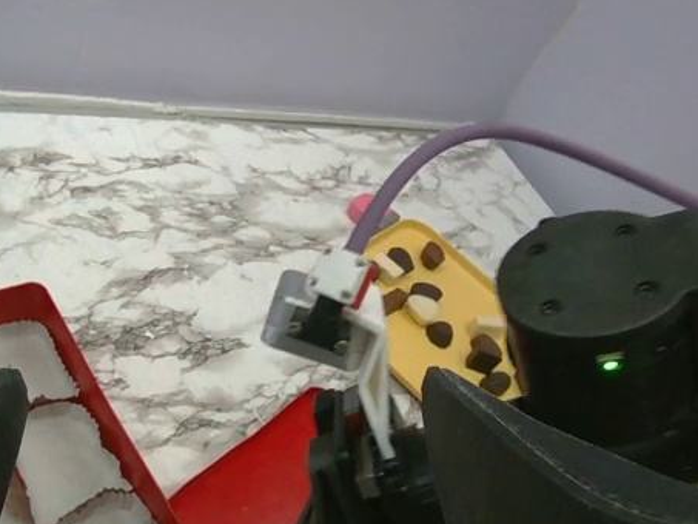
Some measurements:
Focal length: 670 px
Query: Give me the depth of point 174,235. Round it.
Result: Point 174,235 appears at a camera distance of 0.66 m.
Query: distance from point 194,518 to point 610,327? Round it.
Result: Between point 194,518 and point 610,327, the distance is 0.36 m.
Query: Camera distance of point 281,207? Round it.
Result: Point 281,207 appears at a camera distance of 0.76 m.
